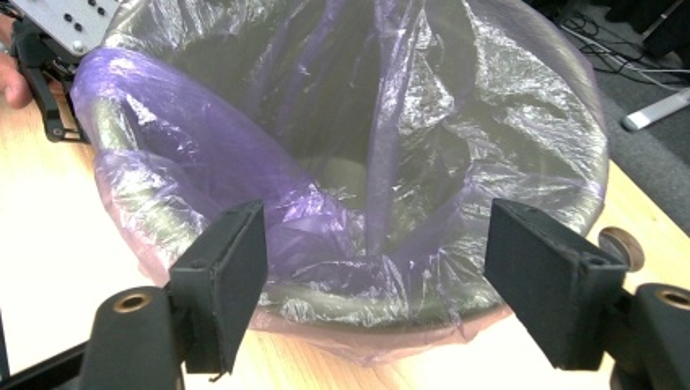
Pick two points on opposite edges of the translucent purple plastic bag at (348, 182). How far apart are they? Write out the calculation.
Real span ≈ 18.2 cm
Edges: (96, 182), (606, 182)
Span in the image = 606 - 96 = 510 px
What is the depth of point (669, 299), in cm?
6.1
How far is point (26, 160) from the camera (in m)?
0.324
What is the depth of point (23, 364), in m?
0.251
